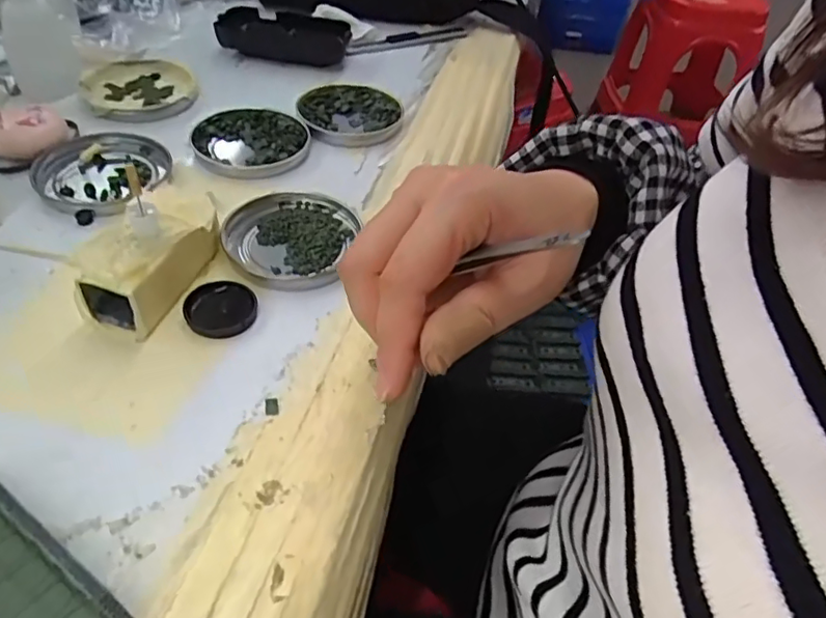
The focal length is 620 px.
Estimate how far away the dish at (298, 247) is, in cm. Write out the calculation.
Edges: (220, 229), (360, 229)
Real size ≈ 8.1 cm
Size in pixels = 360 - 220 = 140 px
Distance from the camera = focal length * real size / size in pixels = 620 * 8.1 / 140 = 35.9 cm
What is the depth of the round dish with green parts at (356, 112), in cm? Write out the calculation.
Edges: (296, 110), (403, 110)
Real size ≈ 8.0 cm
Size in pixels = 403 - 296 = 107 px
Distance from the camera = focal length * real size / size in pixels = 620 * 8.0 / 107 = 46.4 cm
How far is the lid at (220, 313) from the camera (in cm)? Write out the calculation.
Edges: (182, 309), (257, 309)
Real size ≈ 3.9 cm
Size in pixels = 257 - 182 = 75 px
Distance from the camera = focal length * real size / size in pixels = 620 * 3.9 / 75 = 32.2 cm
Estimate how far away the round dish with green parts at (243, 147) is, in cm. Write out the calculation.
Edges: (190, 141), (311, 141)
Real size ≈ 8.3 cm
Size in pixels = 311 - 190 = 121 px
Distance from the camera = focal length * real size / size in pixels = 620 * 8.3 / 121 = 42.5 cm
